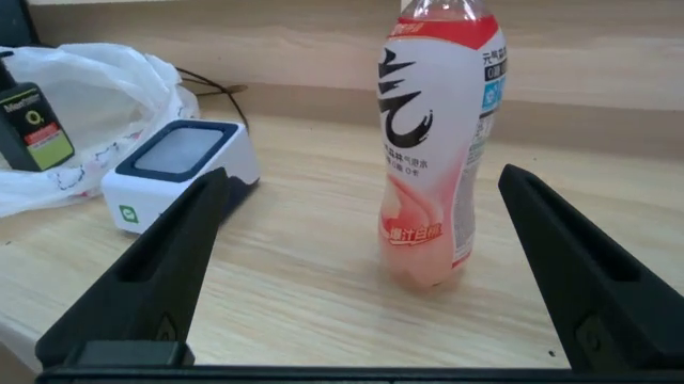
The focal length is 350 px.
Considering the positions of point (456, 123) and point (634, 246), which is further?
point (634, 246)

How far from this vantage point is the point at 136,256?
0.080m

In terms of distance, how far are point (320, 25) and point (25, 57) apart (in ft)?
1.301

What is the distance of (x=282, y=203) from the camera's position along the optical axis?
34.9 centimetres

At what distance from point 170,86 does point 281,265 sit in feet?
1.109

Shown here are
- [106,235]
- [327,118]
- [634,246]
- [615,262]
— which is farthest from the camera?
[327,118]

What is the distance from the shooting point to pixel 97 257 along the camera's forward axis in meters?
0.305

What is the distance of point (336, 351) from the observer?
22.4 cm

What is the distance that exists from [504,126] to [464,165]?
0.921 ft

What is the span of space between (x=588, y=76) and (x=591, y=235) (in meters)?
0.459

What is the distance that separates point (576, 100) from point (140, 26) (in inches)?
30.00

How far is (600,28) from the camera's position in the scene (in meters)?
0.404

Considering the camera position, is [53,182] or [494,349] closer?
[494,349]

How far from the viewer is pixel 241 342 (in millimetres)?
234

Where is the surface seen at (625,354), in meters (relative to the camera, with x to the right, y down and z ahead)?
(0.054, 0.031, 0.066)

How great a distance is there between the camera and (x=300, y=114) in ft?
1.710

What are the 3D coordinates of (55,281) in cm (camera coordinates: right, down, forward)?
(-23.9, 7.6, 29.0)

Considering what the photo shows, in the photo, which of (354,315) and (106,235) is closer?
(354,315)

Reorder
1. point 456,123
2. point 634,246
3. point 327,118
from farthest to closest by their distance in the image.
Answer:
1. point 327,118
2. point 634,246
3. point 456,123

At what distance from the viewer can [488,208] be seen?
317 millimetres

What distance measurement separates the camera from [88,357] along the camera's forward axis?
0.190ft

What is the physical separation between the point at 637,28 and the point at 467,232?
365mm

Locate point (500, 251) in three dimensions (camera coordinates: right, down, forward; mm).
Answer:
(126, 49, 277)
